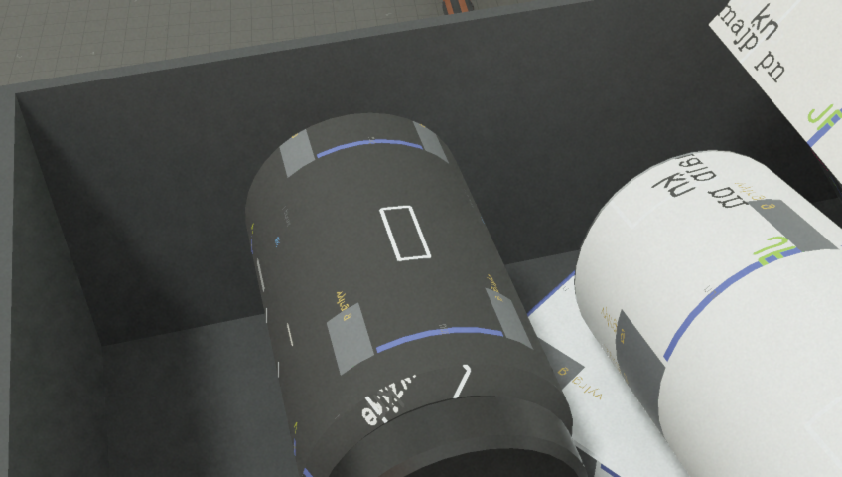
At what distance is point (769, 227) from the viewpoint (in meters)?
0.249

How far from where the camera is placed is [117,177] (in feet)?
1.169

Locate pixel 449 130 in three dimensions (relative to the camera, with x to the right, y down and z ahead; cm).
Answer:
(1.0, -3.8, 37.9)

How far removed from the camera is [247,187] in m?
0.373

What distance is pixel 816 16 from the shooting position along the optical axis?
0.307 metres

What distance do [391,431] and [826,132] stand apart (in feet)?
0.488

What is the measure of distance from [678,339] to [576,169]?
17.3 centimetres

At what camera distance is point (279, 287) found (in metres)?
0.281

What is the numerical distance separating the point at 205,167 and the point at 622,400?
0.518ft

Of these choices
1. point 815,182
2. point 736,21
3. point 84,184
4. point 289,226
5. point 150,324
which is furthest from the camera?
point 815,182

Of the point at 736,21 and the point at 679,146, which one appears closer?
the point at 736,21

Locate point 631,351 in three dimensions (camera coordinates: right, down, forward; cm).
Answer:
(5.1, 2.7, 26.2)

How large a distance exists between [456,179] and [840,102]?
106 mm

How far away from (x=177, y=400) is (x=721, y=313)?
220 millimetres

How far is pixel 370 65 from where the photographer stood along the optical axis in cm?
35.2

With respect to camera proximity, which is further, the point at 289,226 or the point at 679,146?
the point at 679,146

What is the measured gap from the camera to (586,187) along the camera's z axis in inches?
16.38

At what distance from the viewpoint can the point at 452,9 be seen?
0.552 m

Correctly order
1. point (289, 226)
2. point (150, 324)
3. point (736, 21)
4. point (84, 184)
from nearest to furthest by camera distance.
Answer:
point (289, 226) → point (736, 21) → point (84, 184) → point (150, 324)

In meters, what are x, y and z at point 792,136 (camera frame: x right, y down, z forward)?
(0.147, -0.040, 0.427)

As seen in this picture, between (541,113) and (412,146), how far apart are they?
0.313 feet

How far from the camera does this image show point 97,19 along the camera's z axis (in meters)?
0.577

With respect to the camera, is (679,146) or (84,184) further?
(679,146)
